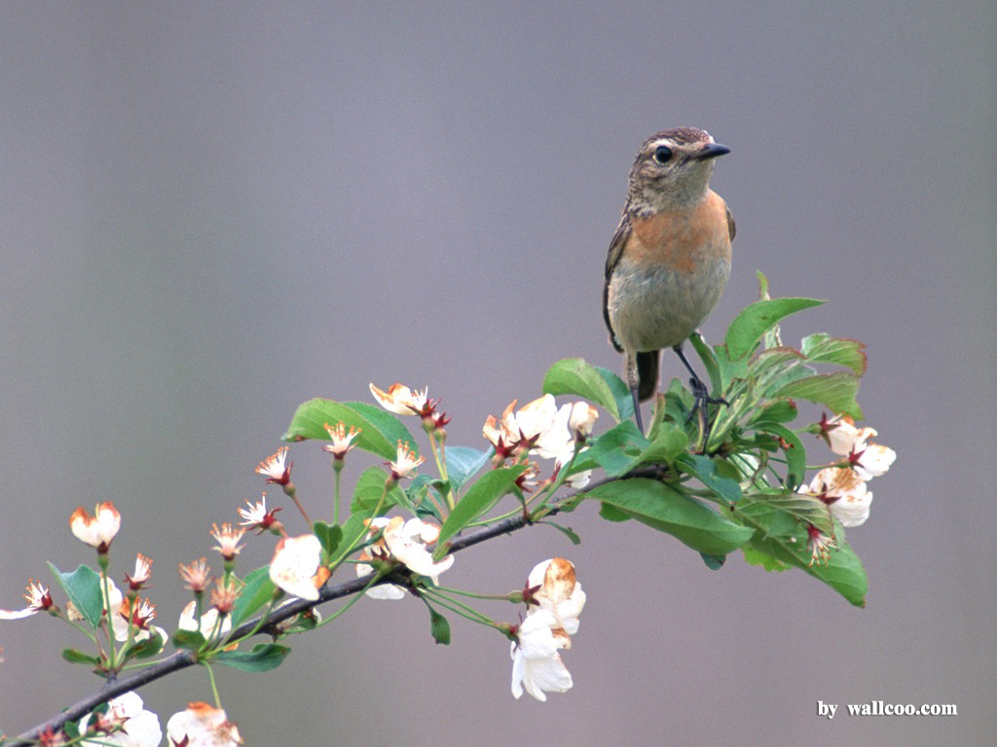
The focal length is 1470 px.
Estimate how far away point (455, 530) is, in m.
0.55
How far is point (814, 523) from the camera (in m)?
0.59
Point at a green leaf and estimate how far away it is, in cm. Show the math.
Position in the image: (672, 514)
Edges: (598, 486), (744, 542)
Span in the image = sqrt((744 - 598)^2 + (542 - 486)^2) = 156 px
Physical span: about 6.1 cm
Distance = focal length * physical span / span in the image = 1470 * 6.1 / 156 = 57.5 cm
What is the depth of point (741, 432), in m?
0.61
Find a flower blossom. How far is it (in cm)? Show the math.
Position in the image: (403, 551)
Edges: (357, 567), (439, 536)
Span in the image = sqrt((439 - 357)^2 + (567 - 536)^2) = 88 px
Physical span: about 3.1 cm
Distance = focal length * physical span / span in the image = 1470 * 3.1 / 88 = 51.8 cm
